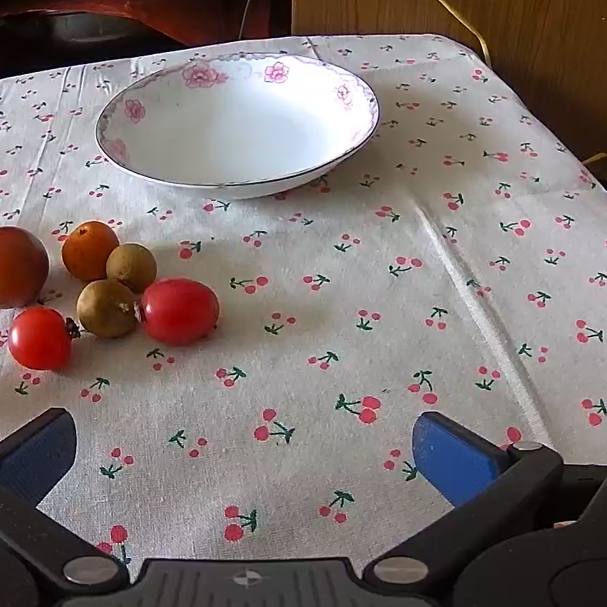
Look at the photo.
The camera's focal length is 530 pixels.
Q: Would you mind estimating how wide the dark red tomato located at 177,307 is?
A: 3.4 cm
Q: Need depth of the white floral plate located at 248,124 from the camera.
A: 36.1 cm
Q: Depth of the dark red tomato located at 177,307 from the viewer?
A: 22.6 cm
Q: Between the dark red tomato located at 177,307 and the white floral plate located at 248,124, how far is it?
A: 18.5 cm
